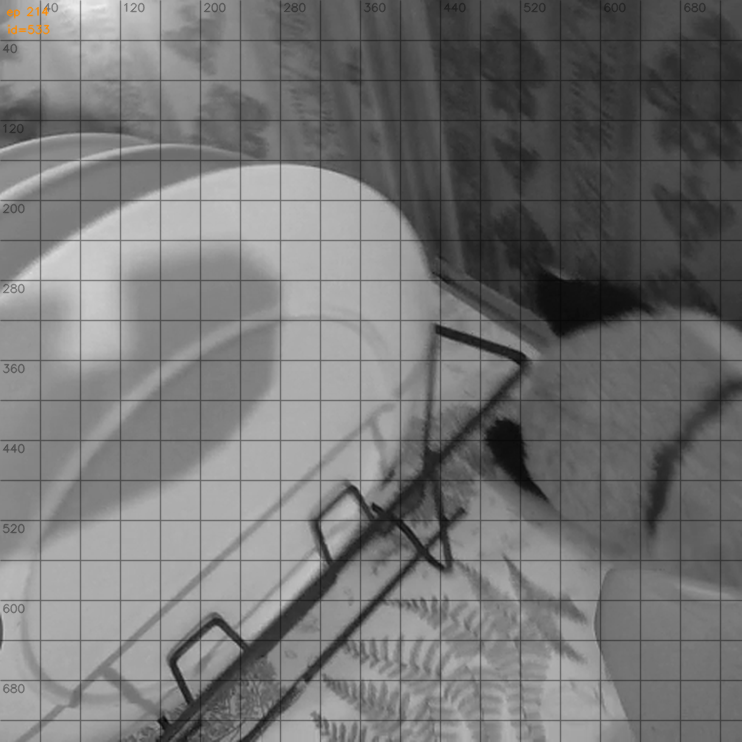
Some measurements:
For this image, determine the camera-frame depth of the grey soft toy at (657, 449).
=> Approx. 24.4 centimeters.
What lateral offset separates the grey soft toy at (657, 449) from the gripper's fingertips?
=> 15.0 centimeters right.
